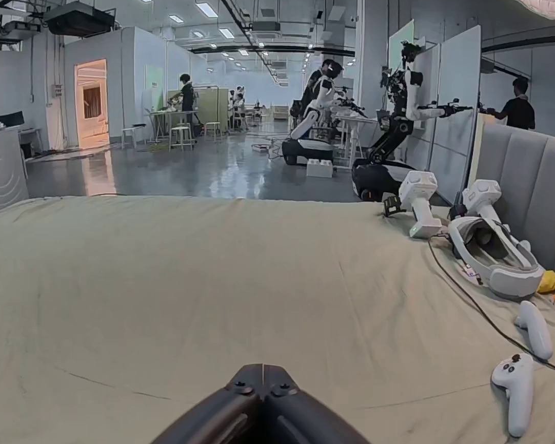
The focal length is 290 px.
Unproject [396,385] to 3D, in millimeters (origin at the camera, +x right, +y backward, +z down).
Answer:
(157, -319, 209)

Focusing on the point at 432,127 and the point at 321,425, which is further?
the point at 432,127

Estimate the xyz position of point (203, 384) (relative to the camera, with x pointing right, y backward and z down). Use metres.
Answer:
(-0.090, -0.314, 0.199)

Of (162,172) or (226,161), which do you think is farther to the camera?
(226,161)

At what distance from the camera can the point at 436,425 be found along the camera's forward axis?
257mm

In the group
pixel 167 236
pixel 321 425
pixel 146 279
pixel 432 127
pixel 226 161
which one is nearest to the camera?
pixel 321 425

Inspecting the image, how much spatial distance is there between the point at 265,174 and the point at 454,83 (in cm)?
238.9

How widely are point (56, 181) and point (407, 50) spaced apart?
466.8 centimetres

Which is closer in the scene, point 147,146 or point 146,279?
point 146,279

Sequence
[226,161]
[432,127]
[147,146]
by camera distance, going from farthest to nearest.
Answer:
[147,146]
[226,161]
[432,127]

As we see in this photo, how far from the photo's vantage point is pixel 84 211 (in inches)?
33.66

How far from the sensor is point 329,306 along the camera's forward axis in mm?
476

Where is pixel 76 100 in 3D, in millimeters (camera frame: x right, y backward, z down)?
(-4854, -5621, -3048)

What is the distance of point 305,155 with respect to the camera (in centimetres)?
383.4

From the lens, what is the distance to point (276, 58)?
20.278 ft

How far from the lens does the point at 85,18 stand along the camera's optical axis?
4459 mm

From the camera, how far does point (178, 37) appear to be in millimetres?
6185

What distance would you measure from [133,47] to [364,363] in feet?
24.18

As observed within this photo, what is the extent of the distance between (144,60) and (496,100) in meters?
8.74

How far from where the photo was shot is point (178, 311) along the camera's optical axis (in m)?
0.44

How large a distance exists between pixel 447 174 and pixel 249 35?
5.94 m

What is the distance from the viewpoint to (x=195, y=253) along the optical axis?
0.63 meters

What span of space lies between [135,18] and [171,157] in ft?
14.94
